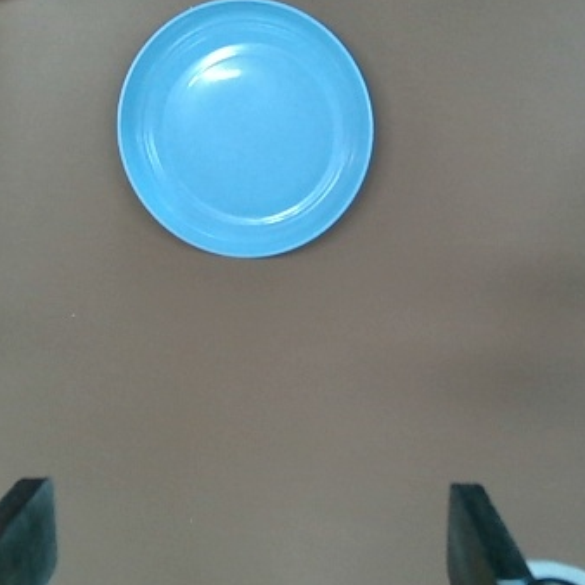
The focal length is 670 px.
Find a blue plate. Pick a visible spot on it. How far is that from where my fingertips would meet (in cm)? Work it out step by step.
Where the fingertips would meet: at (257, 499), depth: about 16.4 cm
Blue plate: at (246, 123), depth: about 53.3 cm
Ahead = object depth - fingertip depth = 53.3 - 16.4 = 36.9 cm
Right of the fingertips: about -3.3 cm
Down from the fingertips: about -16.4 cm
Total distance = sqrt(ahead^2 + right^2 + down^2) = sqrt(36.9^2 + (-3.3)^2 + (-16.4)^2) = 40.5 cm
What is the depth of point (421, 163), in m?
0.540
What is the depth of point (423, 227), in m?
0.550
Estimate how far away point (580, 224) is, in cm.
54.4
